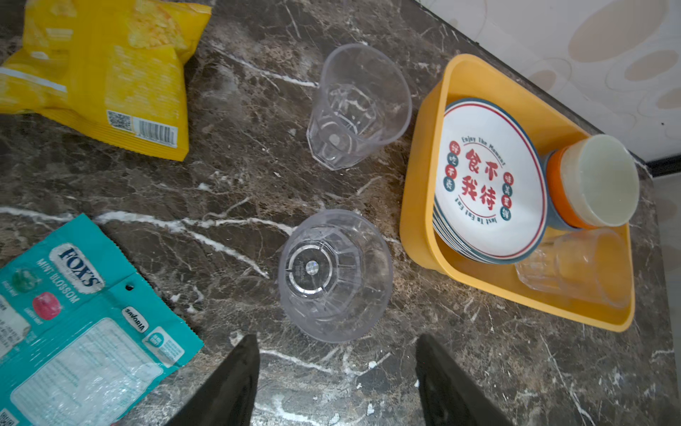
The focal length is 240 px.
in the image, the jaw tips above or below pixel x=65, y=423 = above
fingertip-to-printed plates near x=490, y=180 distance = 32 centimeters
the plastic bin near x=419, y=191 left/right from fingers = 9 centimeters right
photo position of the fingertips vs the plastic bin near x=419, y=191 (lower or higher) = lower
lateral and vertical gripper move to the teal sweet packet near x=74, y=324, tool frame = 18 centimeters left, 5 centimeters down
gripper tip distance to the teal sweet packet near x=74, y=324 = 19 centimeters
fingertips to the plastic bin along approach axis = 16 centimeters
